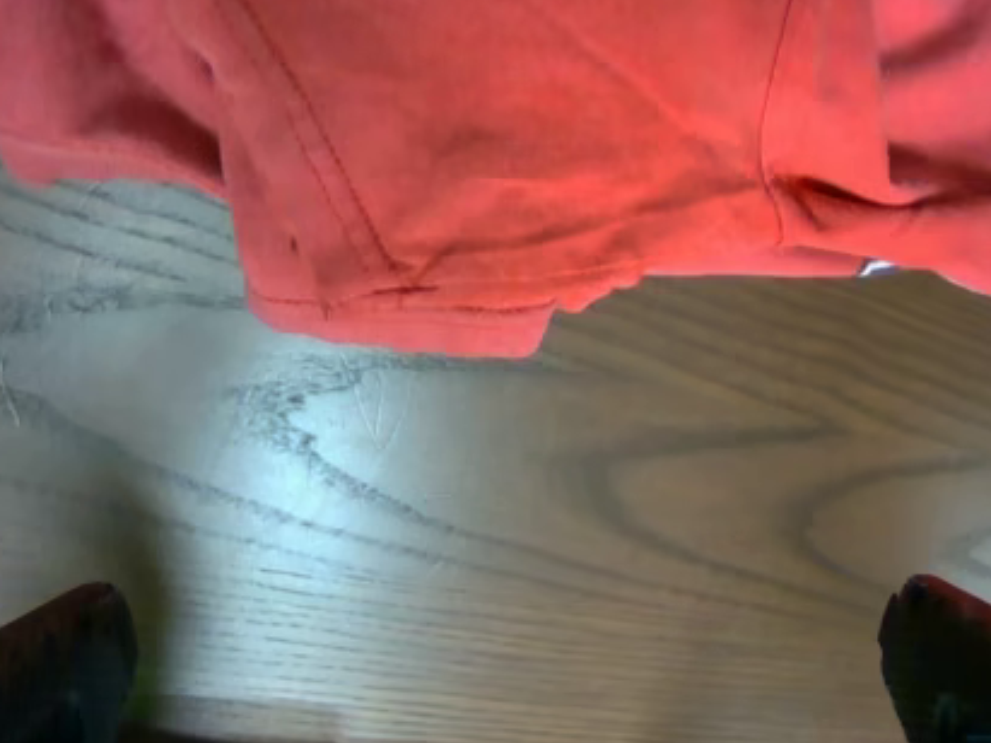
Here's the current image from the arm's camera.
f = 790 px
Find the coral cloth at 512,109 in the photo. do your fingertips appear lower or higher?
lower

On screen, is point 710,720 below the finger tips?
yes

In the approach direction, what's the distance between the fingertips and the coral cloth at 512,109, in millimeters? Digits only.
121

